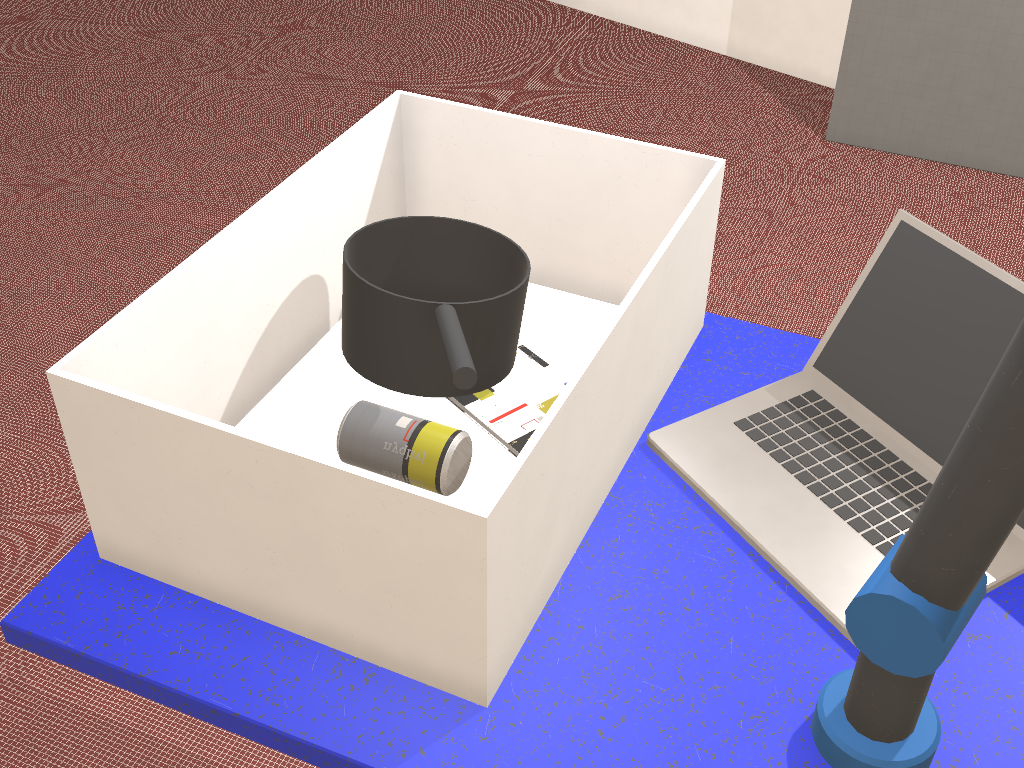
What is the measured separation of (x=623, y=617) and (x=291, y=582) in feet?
0.966

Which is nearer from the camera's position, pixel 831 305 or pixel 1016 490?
pixel 1016 490

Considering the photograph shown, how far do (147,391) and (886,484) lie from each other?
72.1 centimetres

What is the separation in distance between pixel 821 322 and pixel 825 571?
1.603 m

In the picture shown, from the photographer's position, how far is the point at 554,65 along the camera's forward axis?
144.84 inches

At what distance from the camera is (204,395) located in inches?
46.91

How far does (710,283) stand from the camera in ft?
8.979

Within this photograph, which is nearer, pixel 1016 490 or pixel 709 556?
pixel 1016 490

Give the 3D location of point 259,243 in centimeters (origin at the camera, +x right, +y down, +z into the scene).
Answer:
(-25.6, -14.2, 121.0)

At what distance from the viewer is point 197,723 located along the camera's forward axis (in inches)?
70.35

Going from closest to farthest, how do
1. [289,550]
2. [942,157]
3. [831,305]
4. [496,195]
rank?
[289,550], [496,195], [831,305], [942,157]

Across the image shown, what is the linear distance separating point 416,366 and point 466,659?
367mm

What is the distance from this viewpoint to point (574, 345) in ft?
4.530

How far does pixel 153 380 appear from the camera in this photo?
3.630 ft

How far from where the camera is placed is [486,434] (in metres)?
1.256

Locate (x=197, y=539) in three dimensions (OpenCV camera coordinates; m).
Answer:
(-0.271, 0.134, 1.028)

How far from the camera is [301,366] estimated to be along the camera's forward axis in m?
1.343
